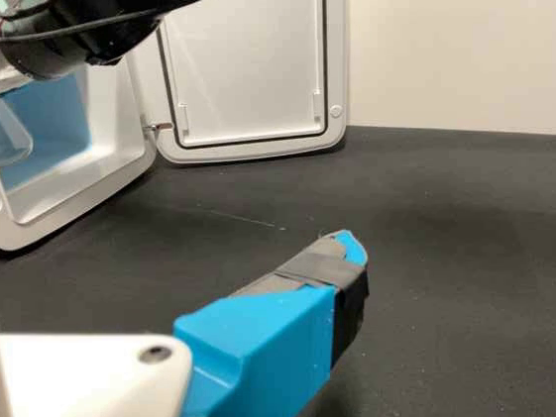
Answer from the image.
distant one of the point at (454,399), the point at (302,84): the point at (302,84)
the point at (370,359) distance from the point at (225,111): 15.5 inches
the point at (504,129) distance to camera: 25.3 inches
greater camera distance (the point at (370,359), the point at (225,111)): the point at (225,111)
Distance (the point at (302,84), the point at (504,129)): 12.1 inches
